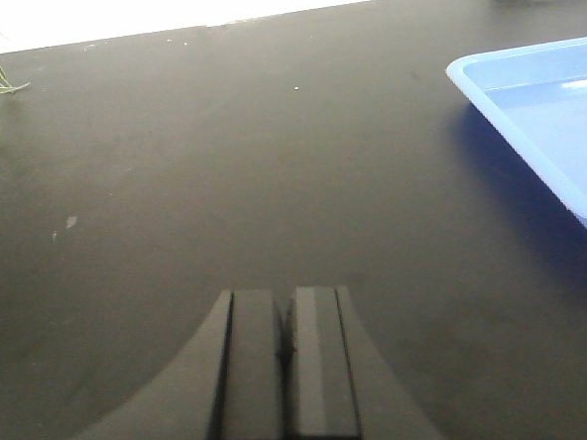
- How far from the camera would you say the spot at (81, 193) is?
- Looks like 41.1 cm.
- Let me know how far beyond the spot at (148, 377) the spot at (275, 266) sits along the viewing direction.
- Estimated 5.8 cm.
- How far does the spot at (25, 341) lie from the point of view of this shot?
- About 29.1 cm from the camera.
- Of the two, the spot at (122, 193) and the spot at (274, 325), which is closest to the camera?
- The spot at (274, 325).
- distance from the spot at (275, 266) to the spot at (122, 193)?
- 16.6 cm
- I want to know how far the spot at (170, 164) is from the camera.
- It's 43.3 cm away.
